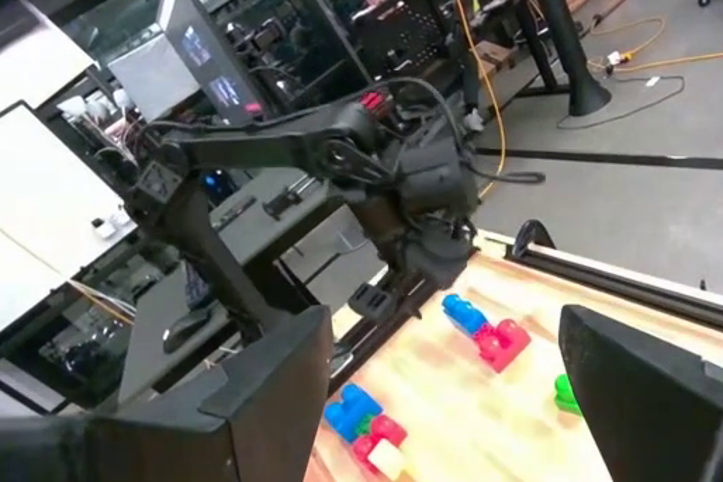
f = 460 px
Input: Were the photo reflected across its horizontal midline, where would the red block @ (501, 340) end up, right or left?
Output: right
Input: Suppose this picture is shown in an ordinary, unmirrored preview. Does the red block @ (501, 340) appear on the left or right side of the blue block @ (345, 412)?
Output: right
